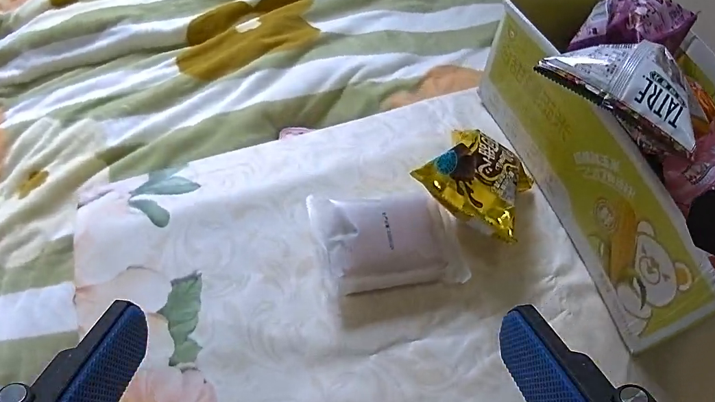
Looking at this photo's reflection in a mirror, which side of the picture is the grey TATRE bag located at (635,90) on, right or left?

Left

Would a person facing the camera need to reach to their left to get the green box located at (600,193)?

Yes

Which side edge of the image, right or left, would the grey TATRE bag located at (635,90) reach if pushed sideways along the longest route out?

Left

